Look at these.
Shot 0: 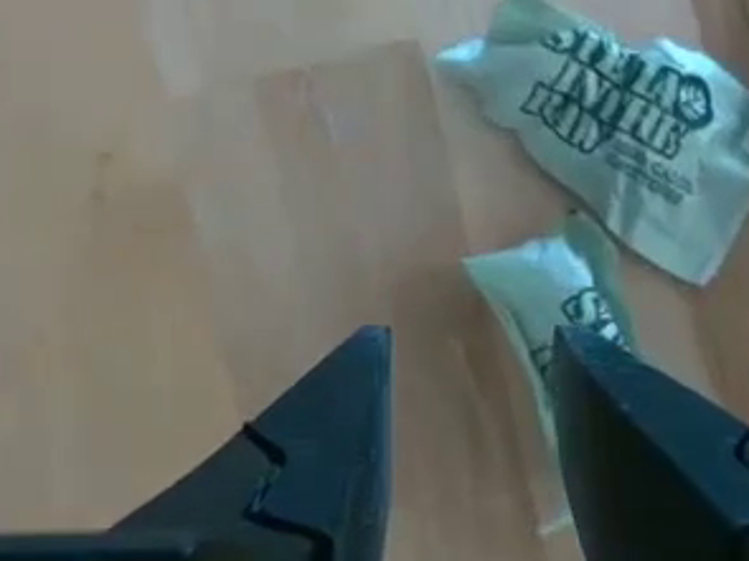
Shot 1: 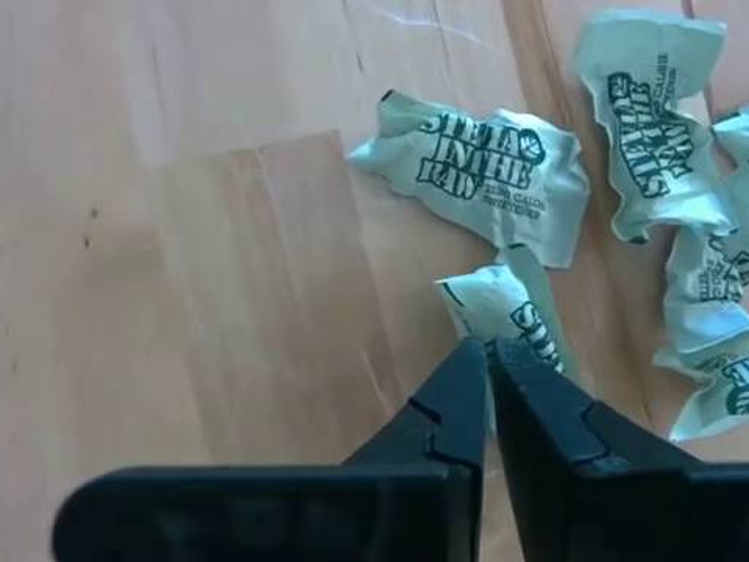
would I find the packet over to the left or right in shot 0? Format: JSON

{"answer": "right"}

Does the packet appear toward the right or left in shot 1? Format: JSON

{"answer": "right"}

